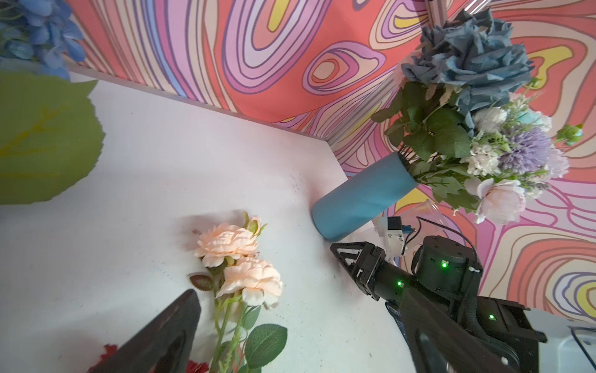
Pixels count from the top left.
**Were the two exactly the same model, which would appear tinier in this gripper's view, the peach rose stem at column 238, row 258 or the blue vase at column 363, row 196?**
the blue vase

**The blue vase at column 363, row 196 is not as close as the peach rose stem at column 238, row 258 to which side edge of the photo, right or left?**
left

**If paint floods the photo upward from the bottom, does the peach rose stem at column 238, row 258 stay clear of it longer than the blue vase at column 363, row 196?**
no

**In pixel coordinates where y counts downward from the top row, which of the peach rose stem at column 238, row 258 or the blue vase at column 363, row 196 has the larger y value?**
the peach rose stem

